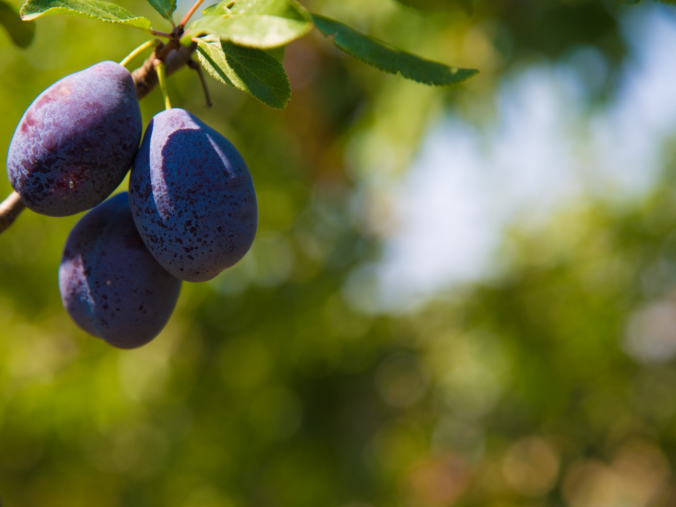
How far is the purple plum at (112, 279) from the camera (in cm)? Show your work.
Edge pixels: (78, 221), (151, 340)
True size ≈ 3.6 cm
Apparent size = √((151 - 78)² + (340 - 221)²) = 140 px
Focal length ≈ 1990 px
Depth = focal length × true size / apparent size = 1990 × 3.6 / 140 = 51.2 cm
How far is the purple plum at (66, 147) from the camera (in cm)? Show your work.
Edge pixels: (73, 73), (73, 214)
True size ≈ 3.5 cm
Apparent size = 214 - 73 = 141 px
Depth = focal length × true size / apparent size = 1990 × 3.5 / 141 = 49.4 cm
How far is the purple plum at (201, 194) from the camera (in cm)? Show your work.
Edge pixels: (188, 111), (189, 281)
True size ≈ 4.2 cm
Apparent size = √((189 - 188)² + (281 - 111)²) = 170 px
Depth = focal length × true size / apparent size = 1990 × 4.2 / 170 = 49.2 cm
